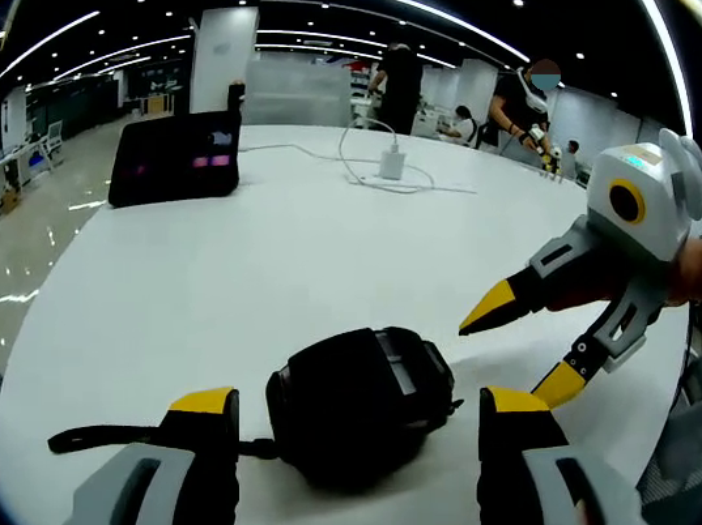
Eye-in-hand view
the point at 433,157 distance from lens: 80.9 cm
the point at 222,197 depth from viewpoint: 38.5 cm
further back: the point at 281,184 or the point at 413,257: the point at 281,184
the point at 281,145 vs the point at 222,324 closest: the point at 222,324
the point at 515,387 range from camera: 18.4 cm
